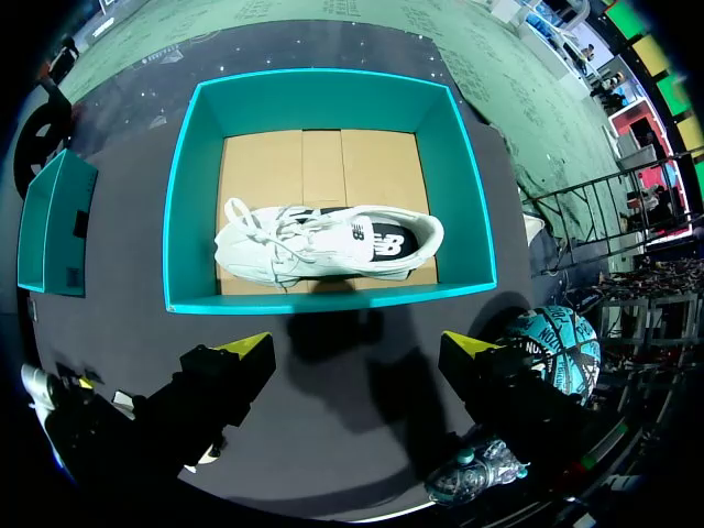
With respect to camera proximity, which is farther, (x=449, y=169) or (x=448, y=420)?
(x=448, y=420)

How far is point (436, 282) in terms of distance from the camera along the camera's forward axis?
0.370 meters

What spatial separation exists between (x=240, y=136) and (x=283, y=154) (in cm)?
9.4

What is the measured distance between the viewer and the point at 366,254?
25.0 centimetres

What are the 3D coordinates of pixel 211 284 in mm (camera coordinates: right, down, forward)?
(-212, 45, 291)

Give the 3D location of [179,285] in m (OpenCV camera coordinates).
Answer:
(-0.193, 0.035, 0.199)

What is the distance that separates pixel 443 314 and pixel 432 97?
36.0 centimetres

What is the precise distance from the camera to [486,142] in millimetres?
451

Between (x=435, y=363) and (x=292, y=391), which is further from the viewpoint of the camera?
(x=435, y=363)

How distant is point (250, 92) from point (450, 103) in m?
0.290

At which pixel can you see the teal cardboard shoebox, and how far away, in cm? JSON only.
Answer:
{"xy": [331, 77], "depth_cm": 25.0}

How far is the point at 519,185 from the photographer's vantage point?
1423 millimetres

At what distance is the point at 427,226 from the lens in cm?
25.3

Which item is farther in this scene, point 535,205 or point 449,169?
point 535,205

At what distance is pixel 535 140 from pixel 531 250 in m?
1.178

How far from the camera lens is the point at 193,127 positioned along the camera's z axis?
0.211 meters

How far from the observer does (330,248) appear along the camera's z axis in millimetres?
244

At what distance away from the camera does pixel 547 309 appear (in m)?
0.276
